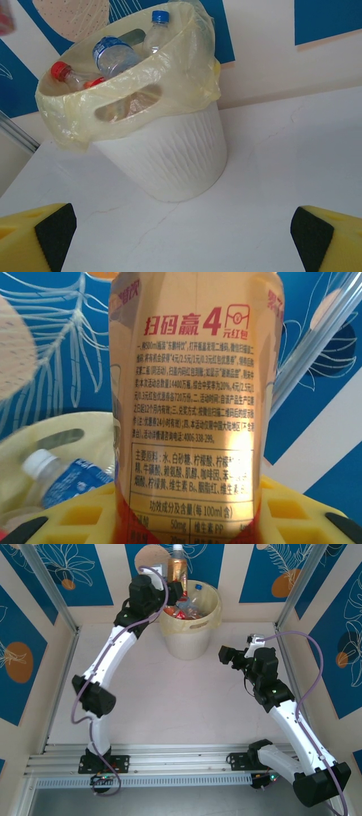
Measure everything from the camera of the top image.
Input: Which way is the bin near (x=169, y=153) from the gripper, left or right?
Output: left
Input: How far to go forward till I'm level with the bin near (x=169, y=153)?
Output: 0.224 meters
